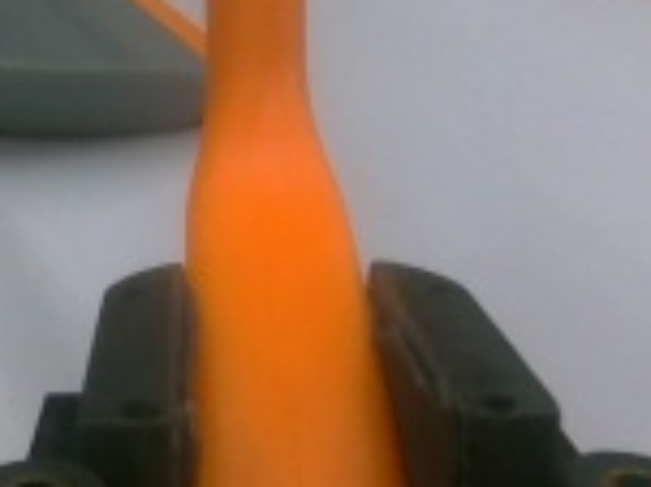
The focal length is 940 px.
(1) I'm wondering how far the point at (165, 118) is from the point at (368, 84).
Options: 7.9 cm | 4.7 cm | 13.4 cm
Solution: 7.9 cm
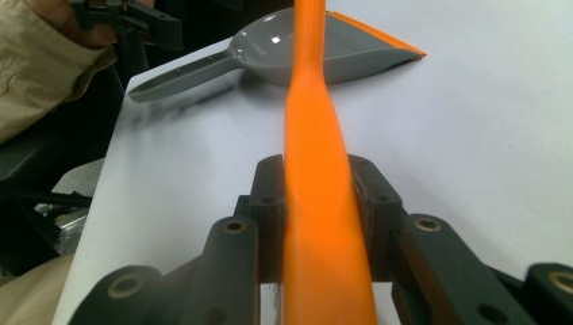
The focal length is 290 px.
(2) I'm wondering how far the point at (408, 152) is from the point at (504, 244).
Options: 6.9 cm | 13.7 cm
Solution: 6.9 cm
